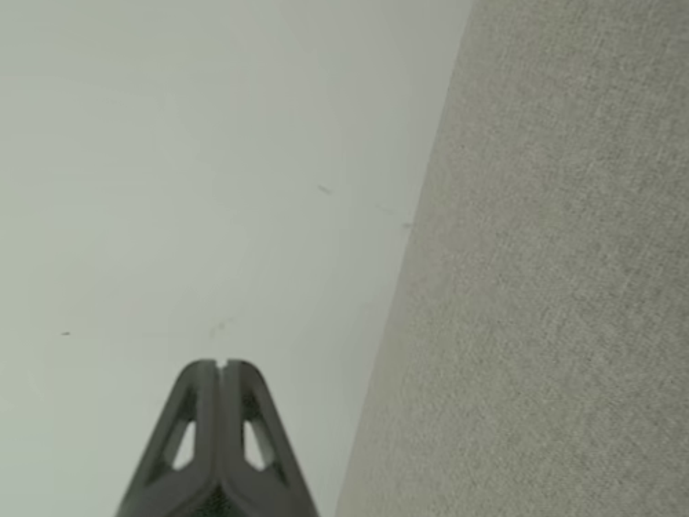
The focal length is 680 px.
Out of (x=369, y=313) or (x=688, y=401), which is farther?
(x=369, y=313)

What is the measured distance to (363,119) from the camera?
20.04 inches

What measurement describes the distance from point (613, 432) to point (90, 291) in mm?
421

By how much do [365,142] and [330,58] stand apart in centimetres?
6.6

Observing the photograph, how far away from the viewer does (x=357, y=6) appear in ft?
1.599

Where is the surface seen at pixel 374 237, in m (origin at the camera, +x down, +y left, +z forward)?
(-0.015, -0.020, 0.536)

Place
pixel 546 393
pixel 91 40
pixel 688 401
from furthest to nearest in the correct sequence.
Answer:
pixel 91 40, pixel 546 393, pixel 688 401

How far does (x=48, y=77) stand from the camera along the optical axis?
1.519 feet

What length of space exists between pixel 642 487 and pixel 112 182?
0.414 m

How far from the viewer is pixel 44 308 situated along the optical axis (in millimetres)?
508

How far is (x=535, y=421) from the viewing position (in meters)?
0.225

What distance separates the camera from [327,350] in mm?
557

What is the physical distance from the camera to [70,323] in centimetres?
51.6

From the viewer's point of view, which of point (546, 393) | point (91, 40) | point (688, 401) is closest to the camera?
point (688, 401)

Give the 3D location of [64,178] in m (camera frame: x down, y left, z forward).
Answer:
(-0.060, 0.211, 0.483)

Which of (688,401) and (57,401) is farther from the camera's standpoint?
(57,401)

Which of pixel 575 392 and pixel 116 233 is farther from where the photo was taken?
pixel 116 233

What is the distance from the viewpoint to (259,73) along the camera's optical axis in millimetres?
488

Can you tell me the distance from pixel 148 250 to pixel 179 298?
47 millimetres

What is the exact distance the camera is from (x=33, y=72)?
46.0cm

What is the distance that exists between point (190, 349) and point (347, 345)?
0.129 meters

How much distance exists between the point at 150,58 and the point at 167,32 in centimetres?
2.2

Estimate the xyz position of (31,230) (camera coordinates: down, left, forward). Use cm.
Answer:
(-2.2, 24.1, 49.0)
